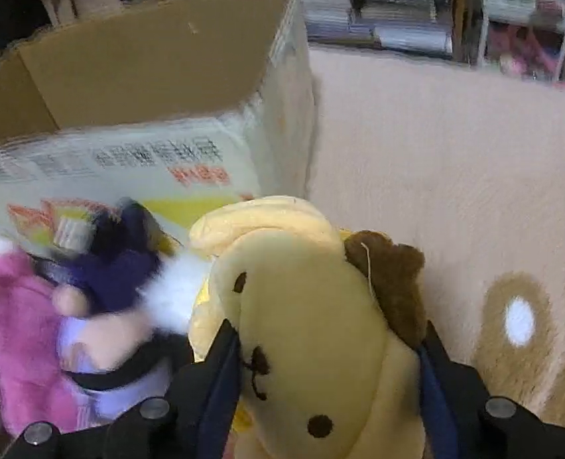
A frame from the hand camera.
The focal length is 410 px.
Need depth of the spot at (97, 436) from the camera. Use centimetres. Estimated at 7.3 centimetres.
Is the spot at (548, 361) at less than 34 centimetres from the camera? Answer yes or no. Yes
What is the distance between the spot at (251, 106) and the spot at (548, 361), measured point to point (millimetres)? They're about 191 millimetres apart.
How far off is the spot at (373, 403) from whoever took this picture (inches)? I'd estimate 3.8 inches.
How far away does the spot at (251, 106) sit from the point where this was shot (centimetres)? Close to 14.6 centimetres.
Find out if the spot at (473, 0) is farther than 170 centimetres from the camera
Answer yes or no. No
